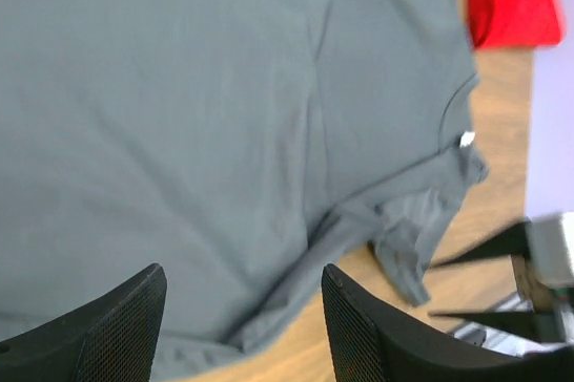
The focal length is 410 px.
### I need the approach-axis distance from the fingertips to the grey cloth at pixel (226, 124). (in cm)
Around 15.4 cm.

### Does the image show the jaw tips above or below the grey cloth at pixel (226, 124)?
Below.

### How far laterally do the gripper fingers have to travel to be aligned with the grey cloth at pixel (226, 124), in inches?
Left 0.6 in.

